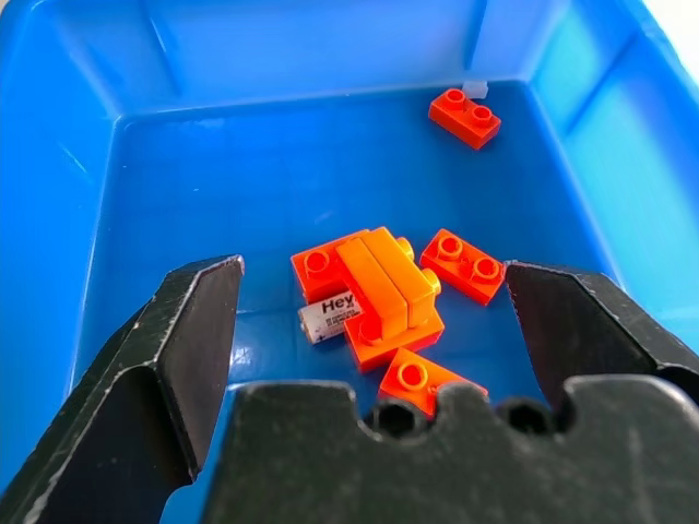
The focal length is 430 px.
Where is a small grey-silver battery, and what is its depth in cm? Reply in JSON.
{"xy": [329, 317], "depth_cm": 15.5}
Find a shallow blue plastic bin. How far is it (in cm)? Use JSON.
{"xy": [164, 175], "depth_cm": 20.3}
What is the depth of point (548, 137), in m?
0.209
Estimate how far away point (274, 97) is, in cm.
22.0
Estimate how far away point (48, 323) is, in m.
0.147
